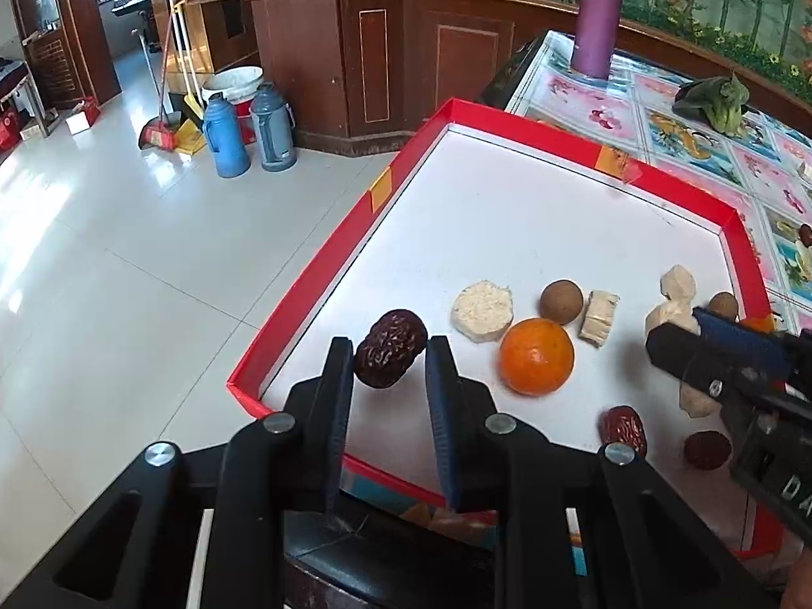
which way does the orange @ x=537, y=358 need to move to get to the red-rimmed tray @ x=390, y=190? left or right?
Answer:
left
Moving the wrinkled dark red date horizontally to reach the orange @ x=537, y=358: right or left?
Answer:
right
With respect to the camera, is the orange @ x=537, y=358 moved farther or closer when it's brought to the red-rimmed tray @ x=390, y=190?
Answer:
farther
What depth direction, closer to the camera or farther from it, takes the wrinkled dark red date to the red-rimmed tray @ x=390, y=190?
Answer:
farther
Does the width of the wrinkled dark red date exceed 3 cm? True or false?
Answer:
false
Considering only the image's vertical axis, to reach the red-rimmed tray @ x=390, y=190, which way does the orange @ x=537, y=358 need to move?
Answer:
up
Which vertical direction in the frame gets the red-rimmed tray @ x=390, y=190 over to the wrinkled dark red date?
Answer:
down
